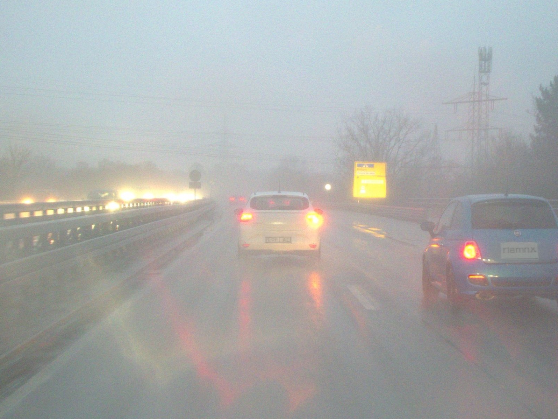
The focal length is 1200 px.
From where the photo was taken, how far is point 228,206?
23467 millimetres

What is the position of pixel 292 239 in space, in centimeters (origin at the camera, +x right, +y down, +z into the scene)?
(27, 57, 2339)

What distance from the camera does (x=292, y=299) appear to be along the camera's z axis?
2343 cm

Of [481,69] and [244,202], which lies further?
[244,202]

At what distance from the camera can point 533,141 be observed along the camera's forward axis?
45.1 ft

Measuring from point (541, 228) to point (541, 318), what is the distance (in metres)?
1.02

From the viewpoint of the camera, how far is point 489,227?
13.8 metres

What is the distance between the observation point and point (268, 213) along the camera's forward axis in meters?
23.5

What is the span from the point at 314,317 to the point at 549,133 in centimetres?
1042

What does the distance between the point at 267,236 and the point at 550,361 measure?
1047 cm

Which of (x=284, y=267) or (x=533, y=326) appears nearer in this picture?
(x=533, y=326)

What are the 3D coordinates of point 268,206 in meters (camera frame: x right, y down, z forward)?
(-0.20, -0.05, 23.50)

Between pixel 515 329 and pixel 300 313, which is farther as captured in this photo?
pixel 300 313

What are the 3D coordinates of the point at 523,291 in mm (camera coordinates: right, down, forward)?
(2781, 925, 13608)

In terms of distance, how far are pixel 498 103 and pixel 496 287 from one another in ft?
6.90

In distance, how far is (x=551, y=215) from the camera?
13710 millimetres

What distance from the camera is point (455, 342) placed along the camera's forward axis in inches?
537

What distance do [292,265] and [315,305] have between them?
89cm

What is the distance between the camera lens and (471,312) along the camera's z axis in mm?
13732

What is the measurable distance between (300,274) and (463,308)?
390 inches

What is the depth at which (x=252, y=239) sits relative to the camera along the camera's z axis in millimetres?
23466
